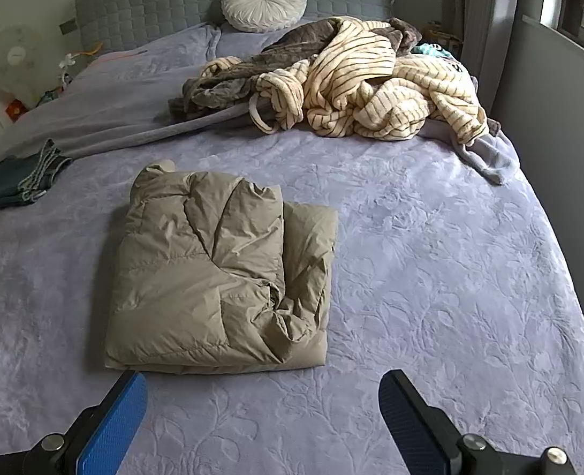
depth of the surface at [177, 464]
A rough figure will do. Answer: Roughly 12 inches
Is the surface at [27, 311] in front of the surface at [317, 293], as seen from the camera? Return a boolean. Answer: False
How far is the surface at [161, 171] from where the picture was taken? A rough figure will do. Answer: Roughly 20 inches
